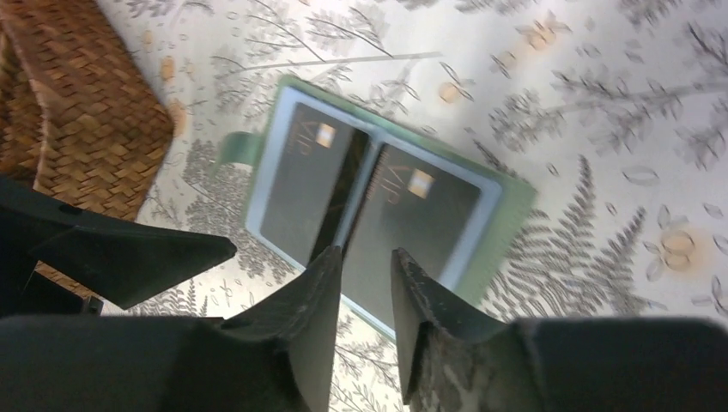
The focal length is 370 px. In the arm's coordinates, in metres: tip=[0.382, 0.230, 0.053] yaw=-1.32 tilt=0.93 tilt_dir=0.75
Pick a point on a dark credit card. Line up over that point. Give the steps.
Dark credit card: at (421, 202)
Where the gripper would land: (406, 242)
Error right in the image ≈ 0.007 m
Error up in the image ≈ 0.020 m
Image right, in the arm's axes = (cos(yaw), sin(yaw)) = (cos(-1.32), sin(-1.32)) = (0.248, -0.969)
Image up, in the arm's axes = (-sin(yaw), cos(yaw)) = (0.969, 0.248)
Move = error right × image right + error up × image up = 0.007 × (0.248, -0.969) + 0.020 × (0.969, 0.248) = (0.021, -0.002) m
Target = tip + move = (0.382, 0.230) + (0.021, -0.002) = (0.403, 0.228) m
Distance to move = √(0.021² + (-0.002)²) = 0.021 m
Lined up before moving (within 0.02 m)? 0.021 ≥ 0.02, so no
